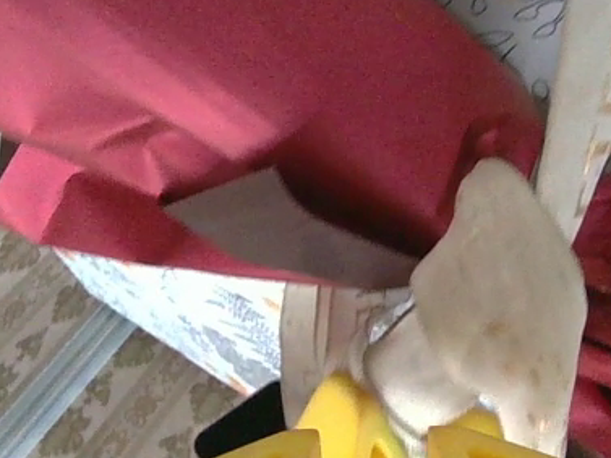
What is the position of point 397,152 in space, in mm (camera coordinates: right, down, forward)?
(17, -14, 116)

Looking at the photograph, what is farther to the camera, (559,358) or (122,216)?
(122,216)

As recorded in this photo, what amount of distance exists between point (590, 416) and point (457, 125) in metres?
0.064

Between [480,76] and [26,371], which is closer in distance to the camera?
[480,76]

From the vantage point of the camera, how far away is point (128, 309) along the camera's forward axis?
77.6cm

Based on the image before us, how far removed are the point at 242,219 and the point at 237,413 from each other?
0.113 metres

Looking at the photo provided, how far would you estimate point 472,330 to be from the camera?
0.334 ft

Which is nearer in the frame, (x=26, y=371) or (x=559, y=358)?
(x=559, y=358)

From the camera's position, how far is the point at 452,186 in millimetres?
119

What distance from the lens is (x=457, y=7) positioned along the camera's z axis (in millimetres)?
143

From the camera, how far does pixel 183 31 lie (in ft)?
0.363

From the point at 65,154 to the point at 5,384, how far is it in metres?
0.742

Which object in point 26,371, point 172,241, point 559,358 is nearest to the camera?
point 559,358

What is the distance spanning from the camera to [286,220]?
4.98 inches

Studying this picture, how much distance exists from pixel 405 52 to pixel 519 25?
0.038 metres

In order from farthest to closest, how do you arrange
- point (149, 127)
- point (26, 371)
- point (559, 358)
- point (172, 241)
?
point (26, 371)
point (172, 241)
point (149, 127)
point (559, 358)

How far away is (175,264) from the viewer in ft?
0.629

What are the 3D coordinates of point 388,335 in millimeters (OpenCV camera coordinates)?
(17, 22, 129)

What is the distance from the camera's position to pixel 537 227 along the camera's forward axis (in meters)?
0.105

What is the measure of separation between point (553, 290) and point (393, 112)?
43 mm

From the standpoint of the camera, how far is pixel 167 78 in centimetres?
11.4

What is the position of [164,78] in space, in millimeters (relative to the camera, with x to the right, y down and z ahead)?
(-25, -27, 114)
